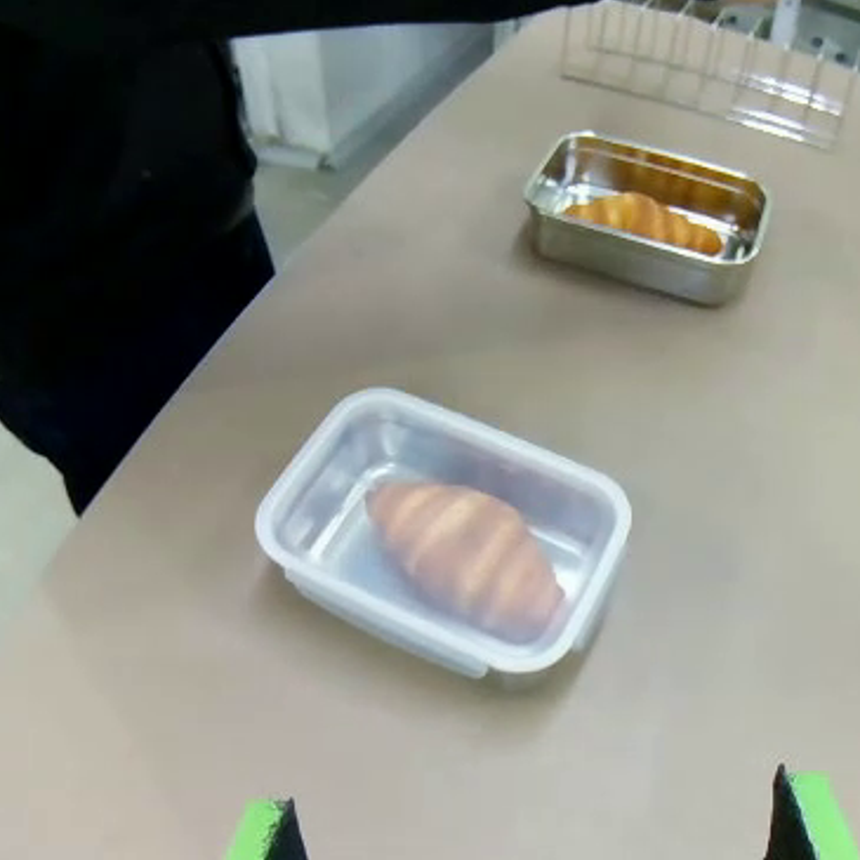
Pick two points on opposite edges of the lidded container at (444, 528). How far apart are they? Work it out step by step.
Real span ≈ 19.8 cm
Edge pixels: (285, 468), (602, 604)
Span in pixels = sqrt((602 - 285)^2 + (604 - 468)^2) = 345 px
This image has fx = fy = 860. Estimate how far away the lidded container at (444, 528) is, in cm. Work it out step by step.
Depth = focal length * real span / span in pixels = 860 * 19.8 / 345 = 49.4 cm
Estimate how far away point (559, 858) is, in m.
0.433
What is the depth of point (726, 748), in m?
0.467
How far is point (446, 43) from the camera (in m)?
2.373
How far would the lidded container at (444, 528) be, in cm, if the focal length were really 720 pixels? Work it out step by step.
Depth = focal length * real span / span in pixels = 720 * 19.8 / 345 = 41.3 cm
